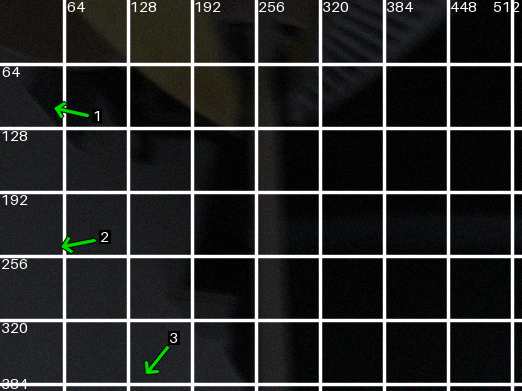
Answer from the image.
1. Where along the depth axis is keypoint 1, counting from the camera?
1.27 meters
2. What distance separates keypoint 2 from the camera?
1.25 meters
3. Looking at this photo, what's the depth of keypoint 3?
1.39 meters
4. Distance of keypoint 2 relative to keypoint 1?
0.35 meters
